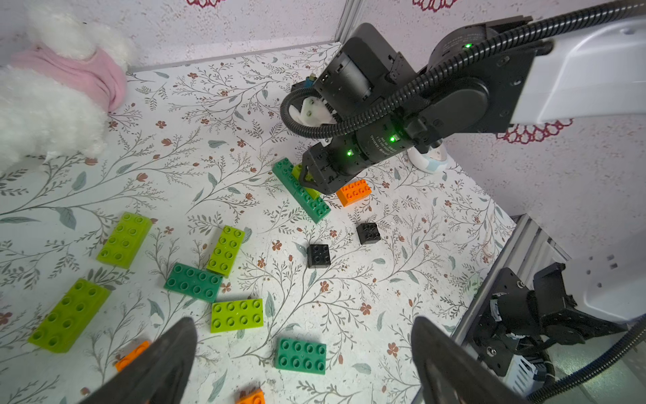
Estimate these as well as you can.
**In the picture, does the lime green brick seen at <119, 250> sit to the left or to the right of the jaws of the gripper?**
left

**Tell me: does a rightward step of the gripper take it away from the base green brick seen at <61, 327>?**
yes

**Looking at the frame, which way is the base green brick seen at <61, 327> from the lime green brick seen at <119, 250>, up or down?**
down

